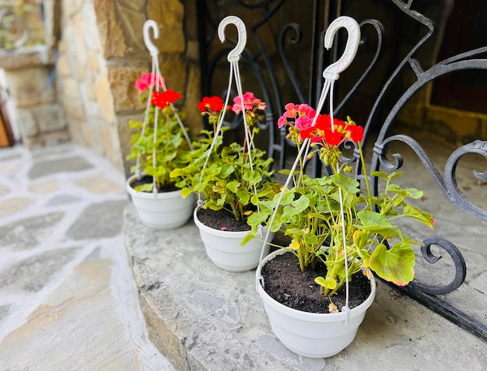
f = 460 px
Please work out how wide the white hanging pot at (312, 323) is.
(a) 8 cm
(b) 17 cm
b

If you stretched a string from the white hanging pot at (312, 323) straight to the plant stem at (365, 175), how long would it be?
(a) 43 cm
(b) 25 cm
b

